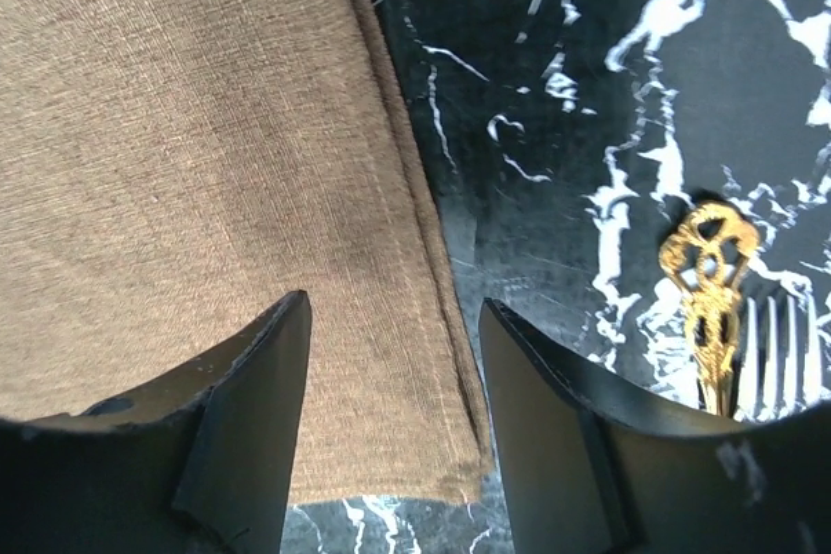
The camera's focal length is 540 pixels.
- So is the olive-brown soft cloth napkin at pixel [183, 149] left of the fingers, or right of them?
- left
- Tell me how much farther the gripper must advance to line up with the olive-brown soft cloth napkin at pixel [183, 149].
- 38 mm
